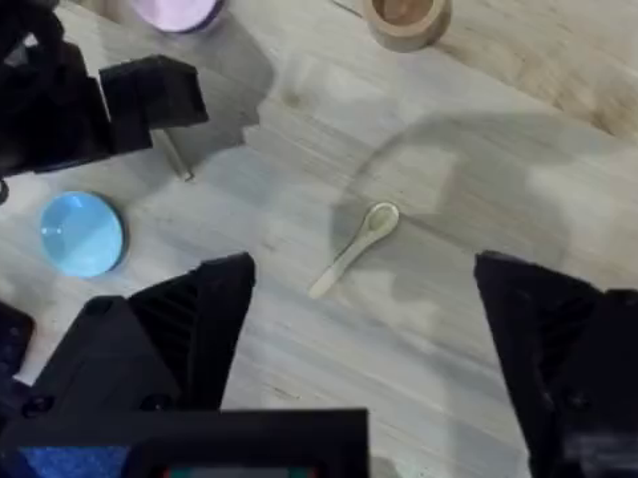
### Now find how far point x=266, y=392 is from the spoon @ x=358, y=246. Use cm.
~16.9 centimeters

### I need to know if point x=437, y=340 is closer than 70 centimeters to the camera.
yes

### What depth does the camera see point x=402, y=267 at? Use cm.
Roughly 42.3 centimeters.

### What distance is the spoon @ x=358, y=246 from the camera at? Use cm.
42.4 centimeters from the camera.

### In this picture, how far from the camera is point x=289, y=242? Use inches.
The depth is 17.2 inches.

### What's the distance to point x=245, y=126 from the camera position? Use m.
Roughly 0.423 meters.

